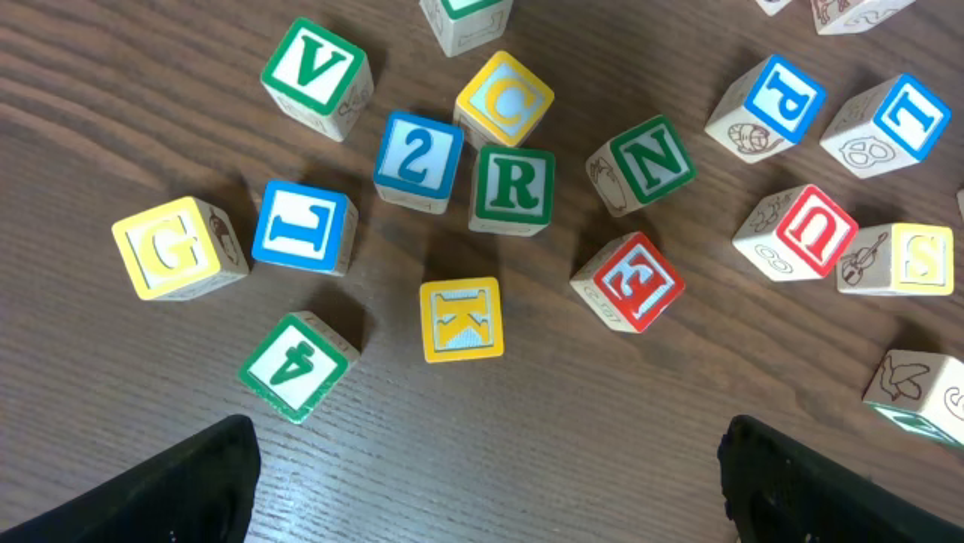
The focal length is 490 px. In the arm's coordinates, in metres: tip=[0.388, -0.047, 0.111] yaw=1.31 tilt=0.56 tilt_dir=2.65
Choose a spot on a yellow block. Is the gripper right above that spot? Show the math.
Yellow block: pixel (460, 302)
Where the gripper would land: (443, 374)
Error right in the picture ≈ 0.003 m
Error up in the picture ≈ 0.030 m
Picture right, in the arm's axes = (cos(yaw), sin(yaw)) = (cos(1.31), sin(1.31)) = (0.258, 0.966)
Picture up, in the arm's axes = (-sin(yaw), cos(yaw)) = (-0.966, 0.258)
Move = error right * picture right + error up * picture up = 0.003 * (0.258, 0.966) + 0.030 * (-0.966, 0.258) = (-0.028, 0.011) m
Goal = tip + move = (0.388, -0.047) + (-0.028, 0.011) = (0.360, -0.036) m
Length of the move = sqrt((-0.028)^2 + 0.011^2) = 0.030 m
Lined up (within 0.02 m)? 0.030 >= 0.02, so no
